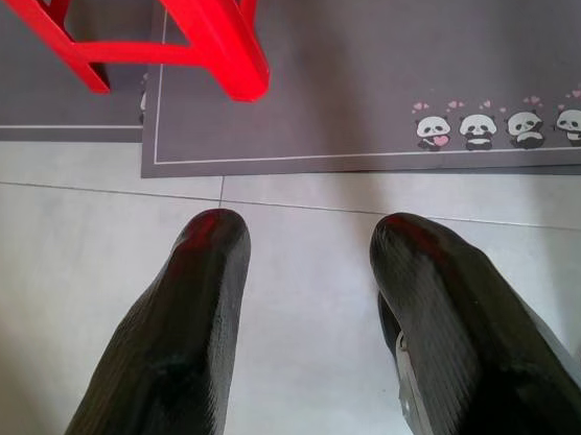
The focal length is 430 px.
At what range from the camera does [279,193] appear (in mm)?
663

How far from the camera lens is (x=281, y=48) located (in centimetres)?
68.4

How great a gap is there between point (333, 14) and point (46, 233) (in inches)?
25.03

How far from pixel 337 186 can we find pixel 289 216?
8.6 cm

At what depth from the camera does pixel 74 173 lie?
2.492 ft

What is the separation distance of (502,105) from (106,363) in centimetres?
67.5

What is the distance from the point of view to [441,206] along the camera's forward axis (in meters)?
0.62

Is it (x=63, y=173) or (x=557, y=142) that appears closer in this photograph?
(x=557, y=142)

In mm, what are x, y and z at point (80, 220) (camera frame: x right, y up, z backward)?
(-373, -5, -746)

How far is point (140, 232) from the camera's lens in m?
0.71

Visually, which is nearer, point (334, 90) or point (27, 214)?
point (334, 90)

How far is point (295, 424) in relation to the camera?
2.030ft

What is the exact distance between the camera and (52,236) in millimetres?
761

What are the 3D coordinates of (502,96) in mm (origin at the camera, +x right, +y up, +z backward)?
(313, 180, -617)

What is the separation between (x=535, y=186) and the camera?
601 mm

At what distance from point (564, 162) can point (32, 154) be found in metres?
0.90

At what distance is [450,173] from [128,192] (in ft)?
1.74

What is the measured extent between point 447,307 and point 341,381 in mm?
594

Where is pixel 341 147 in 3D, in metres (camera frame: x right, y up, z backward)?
(0.078, 0.109, -0.650)

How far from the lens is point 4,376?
2.552 ft
